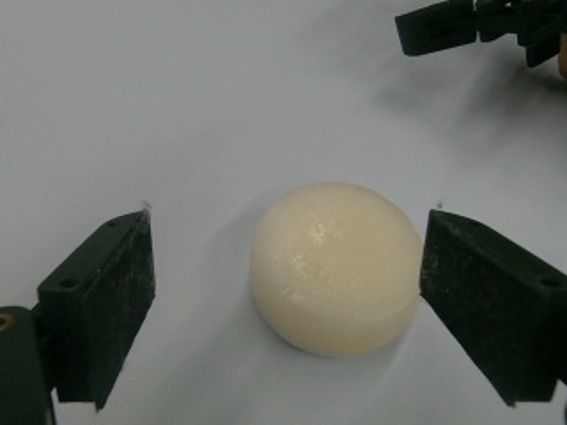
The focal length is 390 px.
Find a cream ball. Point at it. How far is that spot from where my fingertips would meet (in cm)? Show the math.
Where the fingertips would meet: at (281, 238), depth ≈ 11.4 cm
Cream ball: at (333, 266), depth ≈ 13.1 cm
Forward = object depth - fingertip depth = 13.1 - 11.4 = 1.7 cm
Right of the fingertips ≈ 2.0 cm
Down from the fingertips ≈ 1.1 cm
Distance = √(forward² + right² + down²) = √(1.7² + 2.0² + 1.1²) = 2.8 cm
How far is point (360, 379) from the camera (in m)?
0.147
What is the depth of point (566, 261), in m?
0.182
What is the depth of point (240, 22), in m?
0.282
